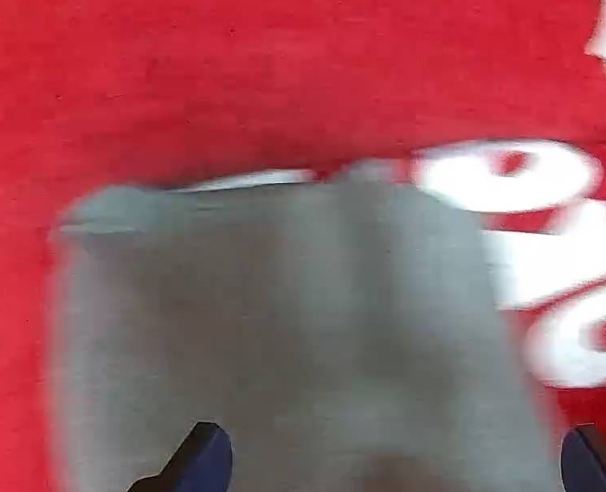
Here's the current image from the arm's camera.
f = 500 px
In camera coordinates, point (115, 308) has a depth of 27.9 centimetres.
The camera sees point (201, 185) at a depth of 31.3 centimetres.
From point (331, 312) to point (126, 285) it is 12.4 centimetres.
